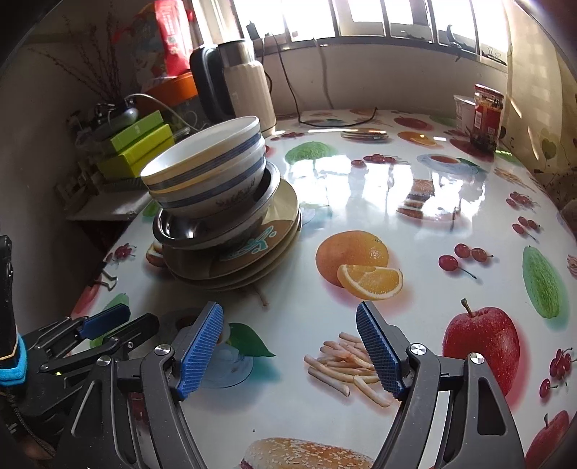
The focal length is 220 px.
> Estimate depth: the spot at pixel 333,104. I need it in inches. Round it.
21
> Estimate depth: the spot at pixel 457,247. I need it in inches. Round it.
7
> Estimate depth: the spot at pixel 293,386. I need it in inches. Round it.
5
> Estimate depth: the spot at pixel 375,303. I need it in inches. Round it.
6
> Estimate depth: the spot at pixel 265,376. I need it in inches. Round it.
5
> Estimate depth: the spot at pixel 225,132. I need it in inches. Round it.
7
